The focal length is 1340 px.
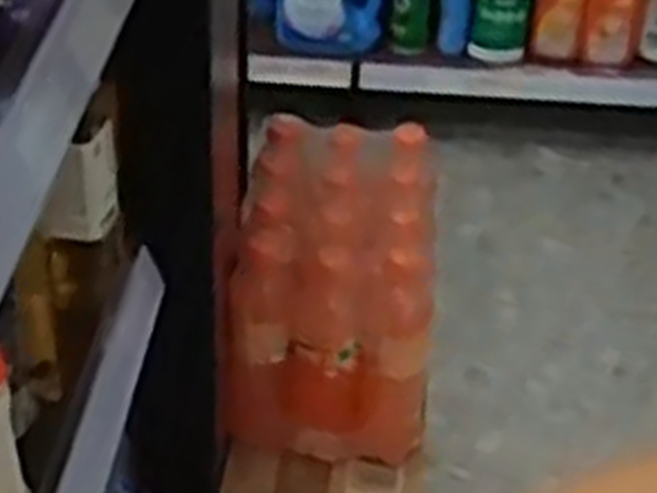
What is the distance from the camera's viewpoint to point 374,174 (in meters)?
1.30

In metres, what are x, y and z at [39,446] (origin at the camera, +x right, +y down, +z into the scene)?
(-0.188, 0.131, 0.856)

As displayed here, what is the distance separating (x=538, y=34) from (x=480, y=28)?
0.490 ft

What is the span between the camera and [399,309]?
1226 millimetres

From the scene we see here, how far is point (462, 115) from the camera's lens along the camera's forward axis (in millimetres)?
2574

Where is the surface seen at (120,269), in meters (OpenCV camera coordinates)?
(-0.157, 0.017, 1.009)

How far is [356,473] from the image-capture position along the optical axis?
1.33 m

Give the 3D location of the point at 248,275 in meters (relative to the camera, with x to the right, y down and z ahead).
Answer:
(-0.072, 0.026, 1.210)

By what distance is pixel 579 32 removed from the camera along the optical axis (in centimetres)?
248.9

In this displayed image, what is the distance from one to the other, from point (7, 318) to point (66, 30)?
183 mm

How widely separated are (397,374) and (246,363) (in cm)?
14.1

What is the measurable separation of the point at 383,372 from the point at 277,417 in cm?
11.8

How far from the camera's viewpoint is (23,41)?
0.67 meters

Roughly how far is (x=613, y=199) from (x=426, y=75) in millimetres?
401

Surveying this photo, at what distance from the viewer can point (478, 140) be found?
256.9 centimetres

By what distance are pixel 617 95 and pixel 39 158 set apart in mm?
2005

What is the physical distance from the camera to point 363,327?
1.24 metres

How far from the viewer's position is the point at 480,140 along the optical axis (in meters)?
2.57
